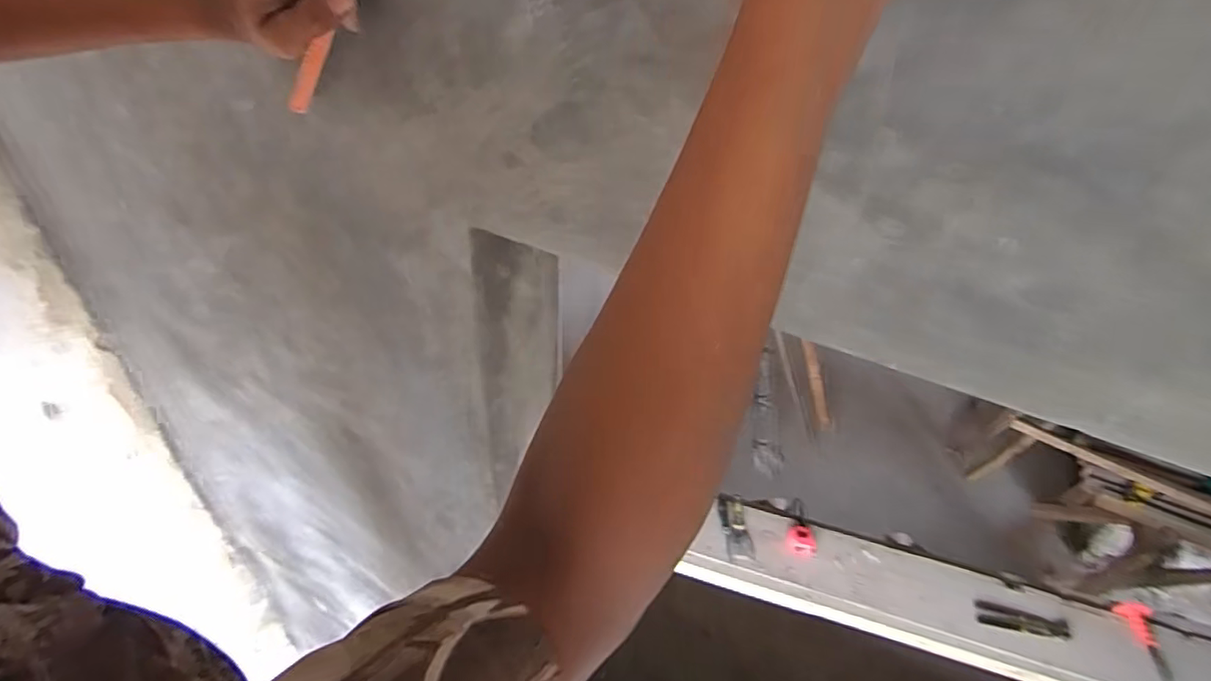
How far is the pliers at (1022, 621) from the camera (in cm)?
147.0
